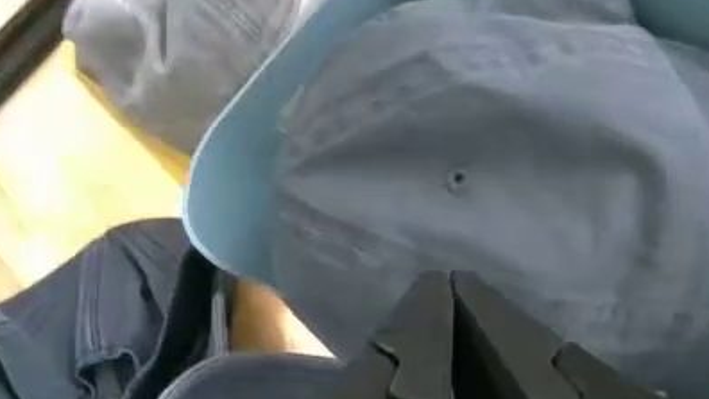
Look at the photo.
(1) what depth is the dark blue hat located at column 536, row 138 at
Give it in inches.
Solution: 6.6 in.
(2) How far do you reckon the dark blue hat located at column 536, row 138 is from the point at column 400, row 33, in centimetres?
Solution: 5.6 cm.
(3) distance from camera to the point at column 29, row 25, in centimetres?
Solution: 61.3 cm.
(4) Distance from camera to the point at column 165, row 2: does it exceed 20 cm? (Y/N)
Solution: Y.
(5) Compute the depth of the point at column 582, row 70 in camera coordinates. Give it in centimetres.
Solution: 17.1 cm.
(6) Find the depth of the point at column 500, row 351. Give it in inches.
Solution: 2.8 in.
